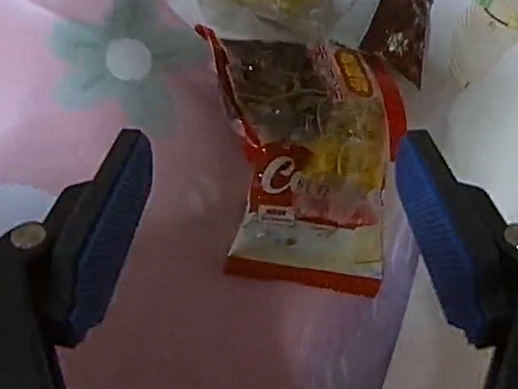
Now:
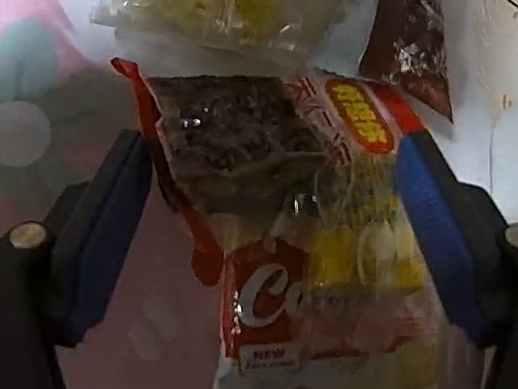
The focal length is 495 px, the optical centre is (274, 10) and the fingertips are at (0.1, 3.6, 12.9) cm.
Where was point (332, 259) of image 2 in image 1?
[322, 156]
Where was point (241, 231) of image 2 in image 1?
[270, 135]
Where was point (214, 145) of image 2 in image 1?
[261, 82]
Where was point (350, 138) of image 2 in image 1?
[344, 86]
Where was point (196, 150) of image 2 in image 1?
[249, 84]
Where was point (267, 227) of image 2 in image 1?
[286, 135]
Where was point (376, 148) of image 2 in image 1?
[360, 94]
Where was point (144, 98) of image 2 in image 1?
[218, 50]
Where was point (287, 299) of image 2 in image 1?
[291, 181]
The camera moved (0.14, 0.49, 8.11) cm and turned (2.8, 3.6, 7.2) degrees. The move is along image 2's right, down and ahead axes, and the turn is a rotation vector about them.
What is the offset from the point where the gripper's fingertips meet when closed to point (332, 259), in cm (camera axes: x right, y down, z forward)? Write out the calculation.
Match in image 1: (322, 156)
Lens distortion: too large to triangulate
Estimated depth ≈ 11.0 cm
Right of the camera ≈ 1.4 cm
Down from the camera ≈ 6.1 cm
From the fingertips = (right, down, depth) - fingertips = (1.4, 6.1, 11.0) - (0.1, 3.6, 12.9) = (1.3, 2.5, -1.9) cm
Is that point where the fingertips would close? no
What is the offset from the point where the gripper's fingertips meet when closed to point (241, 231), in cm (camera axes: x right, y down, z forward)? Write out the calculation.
Match in image 1: (270, 135)
Lens distortion: too large to triangulate
Estimated depth ≈ 11.4 cm
Right of the camera ≈ -0.8 cm
Down from the camera ≈ 5.5 cm
From the fingertips = (right, down, depth) - fingertips = (-0.8, 5.5, 11.4) - (0.1, 3.6, 12.9) = (-0.9, 1.9, -1.5) cm
Is that point where the fingertips would close? maybe
